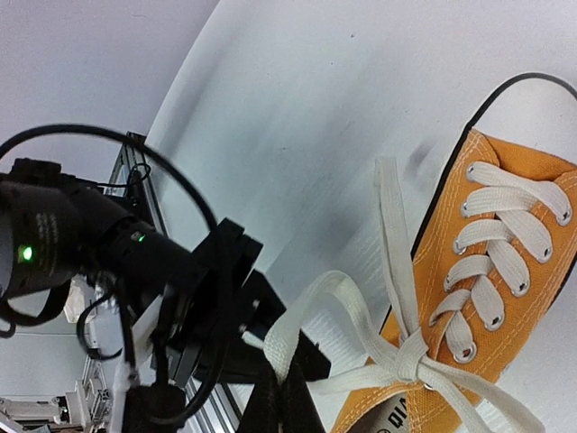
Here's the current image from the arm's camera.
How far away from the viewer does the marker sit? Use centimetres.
no marker in view
Okay, how far behind pixel [464, 69] does pixel [332, 53] sit? Use centimetres.
roughly 8.2 cm
Checking: how far is the knot from my camera right now? Use centimetres.
roughly 9.4 cm
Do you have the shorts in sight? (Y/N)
N
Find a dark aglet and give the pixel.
can't see any dark aglet
